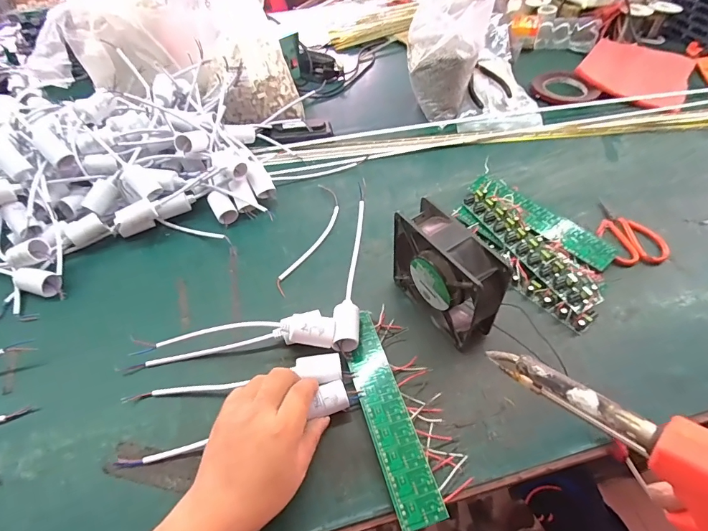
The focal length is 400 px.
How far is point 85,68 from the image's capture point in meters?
0.60

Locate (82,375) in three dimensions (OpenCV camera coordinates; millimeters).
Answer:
(-279, 113, 411)

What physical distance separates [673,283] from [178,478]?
1.859ft

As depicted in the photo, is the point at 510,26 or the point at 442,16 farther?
the point at 510,26

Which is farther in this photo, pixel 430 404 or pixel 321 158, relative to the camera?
pixel 321 158

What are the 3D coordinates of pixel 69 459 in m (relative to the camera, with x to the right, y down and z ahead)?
(-0.260, 0.177, 0.365)

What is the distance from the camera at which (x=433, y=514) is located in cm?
32.0

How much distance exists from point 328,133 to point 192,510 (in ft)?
1.84

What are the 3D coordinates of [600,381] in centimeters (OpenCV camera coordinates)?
(24.8, 11.6, 40.3)

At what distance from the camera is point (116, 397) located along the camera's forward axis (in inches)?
15.60

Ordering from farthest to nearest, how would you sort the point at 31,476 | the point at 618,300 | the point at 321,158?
the point at 321,158
the point at 618,300
the point at 31,476

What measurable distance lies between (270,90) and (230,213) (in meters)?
0.24

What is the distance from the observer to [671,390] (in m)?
0.40

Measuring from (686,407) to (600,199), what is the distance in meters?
0.29

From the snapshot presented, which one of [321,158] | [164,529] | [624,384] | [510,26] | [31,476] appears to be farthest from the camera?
[510,26]

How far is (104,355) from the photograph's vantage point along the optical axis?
0.42 m

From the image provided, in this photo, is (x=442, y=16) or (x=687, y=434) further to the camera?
(x=442, y=16)

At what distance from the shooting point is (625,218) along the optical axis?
53.2 cm

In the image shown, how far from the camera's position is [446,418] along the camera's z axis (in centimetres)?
38.1

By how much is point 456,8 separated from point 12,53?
2.812ft

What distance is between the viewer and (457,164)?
63.2 cm

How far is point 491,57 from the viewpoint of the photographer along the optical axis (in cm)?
84.2

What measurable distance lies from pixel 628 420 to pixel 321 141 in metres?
0.57
